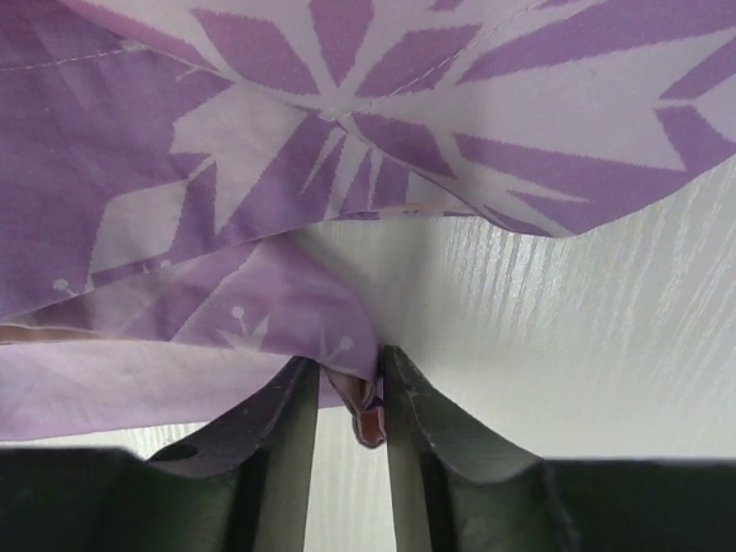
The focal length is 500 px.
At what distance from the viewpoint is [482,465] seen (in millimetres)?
68

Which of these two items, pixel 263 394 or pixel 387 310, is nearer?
pixel 263 394

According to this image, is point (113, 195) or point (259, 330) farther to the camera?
point (259, 330)

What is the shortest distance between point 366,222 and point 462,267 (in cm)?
2.7

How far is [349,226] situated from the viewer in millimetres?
125

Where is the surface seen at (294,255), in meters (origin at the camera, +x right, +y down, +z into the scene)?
(-0.018, -0.005, 0.123)

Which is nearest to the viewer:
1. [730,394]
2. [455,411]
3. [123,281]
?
[455,411]

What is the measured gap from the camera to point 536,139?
0.09 metres

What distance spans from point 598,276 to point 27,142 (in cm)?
13.7

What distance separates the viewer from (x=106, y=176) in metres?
0.10

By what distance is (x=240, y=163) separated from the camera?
114 mm

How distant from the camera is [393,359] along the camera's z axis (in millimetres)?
130

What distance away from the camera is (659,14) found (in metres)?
0.09

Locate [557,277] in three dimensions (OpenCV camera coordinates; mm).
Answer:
(49, 0, 128)

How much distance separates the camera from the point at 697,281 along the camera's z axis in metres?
0.13

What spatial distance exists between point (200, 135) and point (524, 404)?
0.12 m

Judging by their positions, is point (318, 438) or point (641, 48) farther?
point (318, 438)

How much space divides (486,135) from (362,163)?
32mm

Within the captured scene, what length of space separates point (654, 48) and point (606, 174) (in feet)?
0.08

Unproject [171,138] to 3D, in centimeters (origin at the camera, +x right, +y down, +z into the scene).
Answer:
(-4.4, -3.1, 11.0)

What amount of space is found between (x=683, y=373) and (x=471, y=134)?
10.0 centimetres

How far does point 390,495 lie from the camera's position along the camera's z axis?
17.4 centimetres

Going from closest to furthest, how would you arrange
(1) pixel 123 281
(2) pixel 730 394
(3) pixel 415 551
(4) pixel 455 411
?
(3) pixel 415 551
(4) pixel 455 411
(1) pixel 123 281
(2) pixel 730 394
